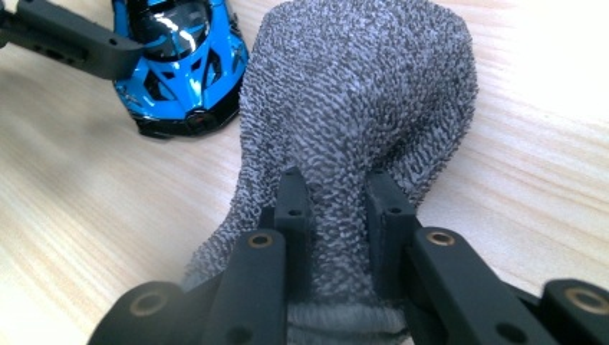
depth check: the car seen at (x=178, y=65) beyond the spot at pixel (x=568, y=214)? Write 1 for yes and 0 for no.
1

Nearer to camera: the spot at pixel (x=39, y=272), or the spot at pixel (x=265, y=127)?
the spot at pixel (x=265, y=127)

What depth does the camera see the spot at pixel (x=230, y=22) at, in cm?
15.8cm

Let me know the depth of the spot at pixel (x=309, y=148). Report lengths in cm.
9.2cm

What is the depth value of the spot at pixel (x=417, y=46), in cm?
9.6cm

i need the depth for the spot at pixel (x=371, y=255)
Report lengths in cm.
8.2cm

